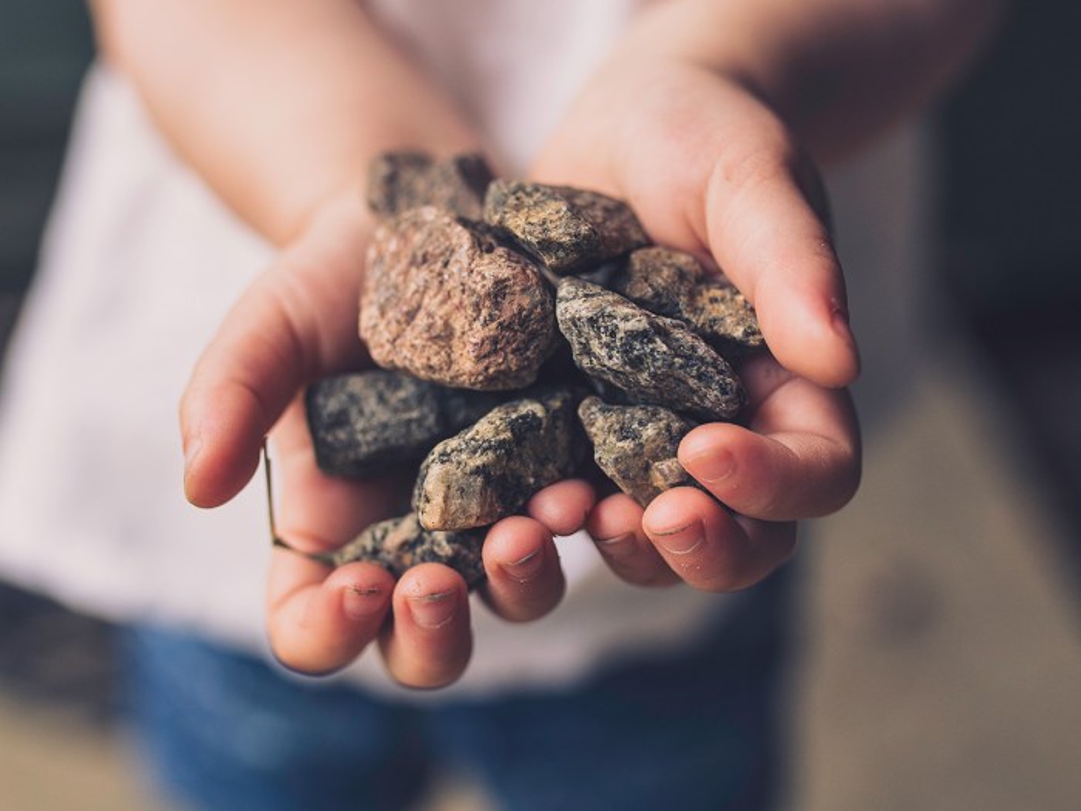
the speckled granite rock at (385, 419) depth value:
13.6 in
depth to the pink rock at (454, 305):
13.5 in
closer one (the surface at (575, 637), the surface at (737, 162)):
the surface at (737, 162)
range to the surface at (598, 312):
12.8 in
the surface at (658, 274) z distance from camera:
13.4 in
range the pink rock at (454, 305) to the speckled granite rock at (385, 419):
1.1 in
